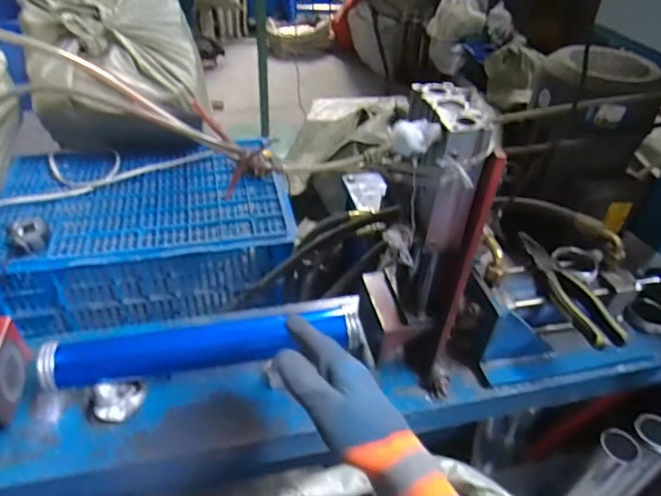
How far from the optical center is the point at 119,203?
3.396ft

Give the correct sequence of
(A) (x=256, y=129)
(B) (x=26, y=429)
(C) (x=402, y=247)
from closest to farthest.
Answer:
(C) (x=402, y=247) → (B) (x=26, y=429) → (A) (x=256, y=129)

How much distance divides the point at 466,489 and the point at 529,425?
14.03 inches

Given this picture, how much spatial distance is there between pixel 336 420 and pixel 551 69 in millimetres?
630

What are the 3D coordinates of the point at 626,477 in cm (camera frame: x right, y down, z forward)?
(44.2, 34.2, 71.7)

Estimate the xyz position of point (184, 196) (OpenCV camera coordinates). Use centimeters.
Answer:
(-32.3, -11.5, 106.5)

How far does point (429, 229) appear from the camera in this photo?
46.2cm

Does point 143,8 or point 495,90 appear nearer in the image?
point 143,8

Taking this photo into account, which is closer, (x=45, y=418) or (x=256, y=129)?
(x=45, y=418)

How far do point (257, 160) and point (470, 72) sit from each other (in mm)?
1537

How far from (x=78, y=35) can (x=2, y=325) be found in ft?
2.409

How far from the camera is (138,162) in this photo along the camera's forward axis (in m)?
1.133

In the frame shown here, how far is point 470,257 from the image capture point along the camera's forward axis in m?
0.480

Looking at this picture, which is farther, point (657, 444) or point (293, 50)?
point (293, 50)

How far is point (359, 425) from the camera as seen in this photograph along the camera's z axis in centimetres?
36.9

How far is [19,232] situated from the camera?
2.825 feet

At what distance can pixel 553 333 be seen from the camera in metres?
0.647

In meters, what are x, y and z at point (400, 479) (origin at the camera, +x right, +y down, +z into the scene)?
(0.051, 0.169, 0.351)

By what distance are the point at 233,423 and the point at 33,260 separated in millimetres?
573

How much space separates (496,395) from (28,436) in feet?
1.759

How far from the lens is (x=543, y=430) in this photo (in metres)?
0.952

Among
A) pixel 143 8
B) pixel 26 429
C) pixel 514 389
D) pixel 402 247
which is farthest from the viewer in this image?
pixel 143 8

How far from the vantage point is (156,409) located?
558 millimetres
